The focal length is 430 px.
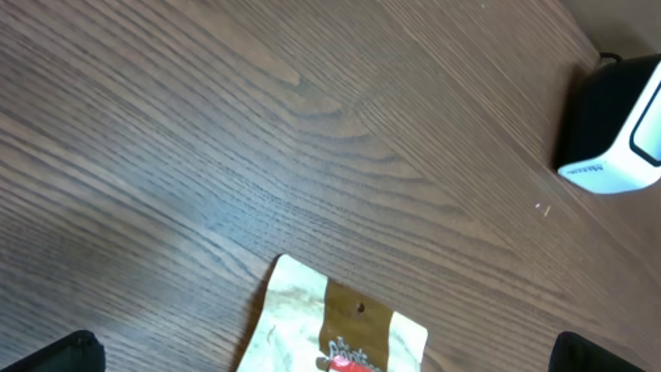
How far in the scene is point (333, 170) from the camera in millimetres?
310

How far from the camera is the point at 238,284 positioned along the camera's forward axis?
0.894ft

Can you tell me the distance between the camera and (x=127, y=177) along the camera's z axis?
24.1 centimetres

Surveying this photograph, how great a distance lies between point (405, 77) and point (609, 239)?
0.333m

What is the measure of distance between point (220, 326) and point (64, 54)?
181mm

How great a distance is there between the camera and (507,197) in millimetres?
404

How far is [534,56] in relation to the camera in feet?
1.401

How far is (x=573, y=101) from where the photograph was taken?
0.460 m

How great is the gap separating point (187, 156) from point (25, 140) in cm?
8.3

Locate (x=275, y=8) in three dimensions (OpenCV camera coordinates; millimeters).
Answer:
(-37, -119, 290)

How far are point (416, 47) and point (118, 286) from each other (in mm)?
280

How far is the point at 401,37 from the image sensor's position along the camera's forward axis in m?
0.344

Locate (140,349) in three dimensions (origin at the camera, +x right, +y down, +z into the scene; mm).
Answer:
(-111, 96, 242)

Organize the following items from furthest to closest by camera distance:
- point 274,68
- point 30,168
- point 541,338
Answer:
1. point 541,338
2. point 274,68
3. point 30,168

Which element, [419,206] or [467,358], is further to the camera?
[467,358]

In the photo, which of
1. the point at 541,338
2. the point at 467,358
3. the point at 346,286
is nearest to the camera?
the point at 346,286

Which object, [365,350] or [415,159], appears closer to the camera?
[365,350]

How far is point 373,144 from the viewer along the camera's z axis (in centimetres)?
32.8

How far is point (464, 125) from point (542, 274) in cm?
18.0

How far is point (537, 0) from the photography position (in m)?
0.430

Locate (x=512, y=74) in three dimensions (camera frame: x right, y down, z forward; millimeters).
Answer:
(172, -106, 410)

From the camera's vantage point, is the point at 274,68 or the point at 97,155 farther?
the point at 274,68

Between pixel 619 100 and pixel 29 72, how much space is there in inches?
18.01
